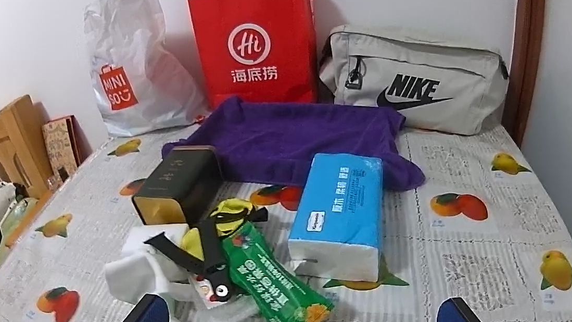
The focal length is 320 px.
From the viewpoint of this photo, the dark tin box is 0.374 m away.
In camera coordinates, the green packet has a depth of 0.280 m.
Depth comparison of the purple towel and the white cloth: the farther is the purple towel.
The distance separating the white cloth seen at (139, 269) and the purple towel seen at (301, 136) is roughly 0.371 m.
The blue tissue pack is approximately 0.087 m in width.
